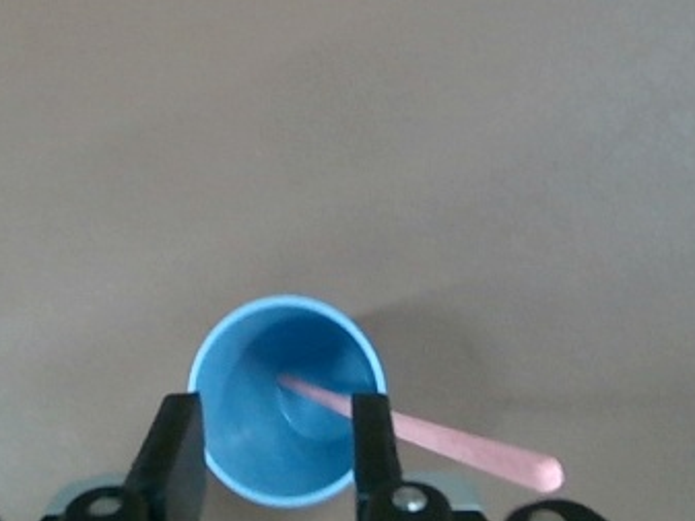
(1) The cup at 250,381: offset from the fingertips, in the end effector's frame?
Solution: left: 2.4 centimetres, down: 7.7 centimetres and forward: 20.7 centimetres
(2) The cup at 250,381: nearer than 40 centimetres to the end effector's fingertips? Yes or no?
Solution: yes
